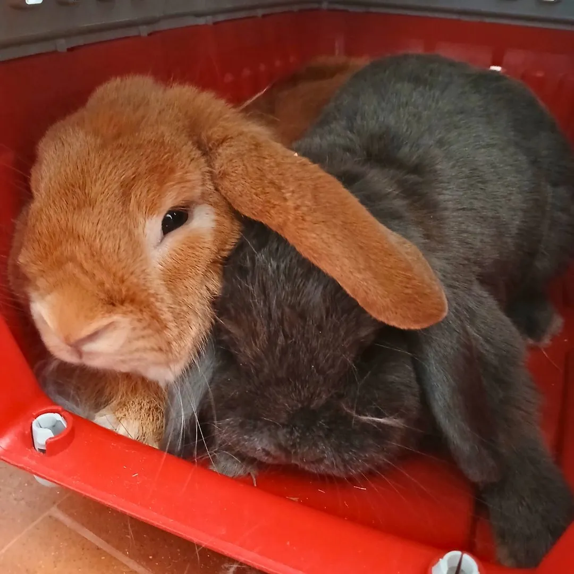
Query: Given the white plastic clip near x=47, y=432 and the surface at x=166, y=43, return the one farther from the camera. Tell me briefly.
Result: Looks like the surface at x=166, y=43.
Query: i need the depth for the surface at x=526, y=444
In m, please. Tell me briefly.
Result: 0.455 m from the camera.
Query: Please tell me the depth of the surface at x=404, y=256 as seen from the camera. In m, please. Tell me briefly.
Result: 0.386 m or so.
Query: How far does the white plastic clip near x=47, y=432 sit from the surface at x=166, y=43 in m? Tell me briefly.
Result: That's roughly 0.286 m.
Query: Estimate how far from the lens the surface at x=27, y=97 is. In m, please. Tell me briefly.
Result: Estimated at 0.501 m.
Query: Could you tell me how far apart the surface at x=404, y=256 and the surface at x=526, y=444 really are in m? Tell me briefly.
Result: 0.128 m
